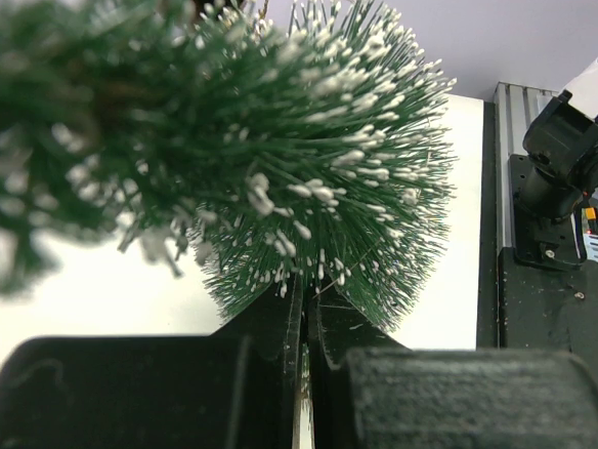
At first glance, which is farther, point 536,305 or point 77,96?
point 536,305

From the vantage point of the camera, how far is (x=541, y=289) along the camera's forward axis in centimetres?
43.8

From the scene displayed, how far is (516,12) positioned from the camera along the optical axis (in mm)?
628

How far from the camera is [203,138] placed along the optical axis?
80mm

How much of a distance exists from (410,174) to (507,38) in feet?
2.293

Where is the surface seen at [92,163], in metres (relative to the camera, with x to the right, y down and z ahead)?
(-0.038, -0.011, 0.073)

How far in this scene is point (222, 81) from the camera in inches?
3.19

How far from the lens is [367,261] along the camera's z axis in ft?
0.415

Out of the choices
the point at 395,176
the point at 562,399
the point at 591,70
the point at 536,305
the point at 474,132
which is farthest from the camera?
the point at 474,132

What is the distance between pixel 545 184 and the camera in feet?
1.528

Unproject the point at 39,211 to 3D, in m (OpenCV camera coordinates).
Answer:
(-0.045, -0.002, 0.070)

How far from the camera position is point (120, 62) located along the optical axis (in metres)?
0.072

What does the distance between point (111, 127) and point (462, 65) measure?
771mm

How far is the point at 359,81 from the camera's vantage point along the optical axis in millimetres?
97

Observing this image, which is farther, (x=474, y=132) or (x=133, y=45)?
(x=474, y=132)

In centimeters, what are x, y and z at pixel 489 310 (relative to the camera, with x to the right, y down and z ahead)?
(20.6, 9.2, 42.9)

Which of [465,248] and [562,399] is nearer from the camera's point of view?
[562,399]

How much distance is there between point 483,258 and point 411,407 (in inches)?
19.36

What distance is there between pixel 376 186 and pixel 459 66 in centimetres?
72.2

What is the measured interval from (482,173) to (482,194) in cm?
4.4

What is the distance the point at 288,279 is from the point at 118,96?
0.066 meters

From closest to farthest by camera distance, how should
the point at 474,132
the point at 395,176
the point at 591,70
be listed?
the point at 395,176 → the point at 591,70 → the point at 474,132

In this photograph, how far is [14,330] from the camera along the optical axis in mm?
408
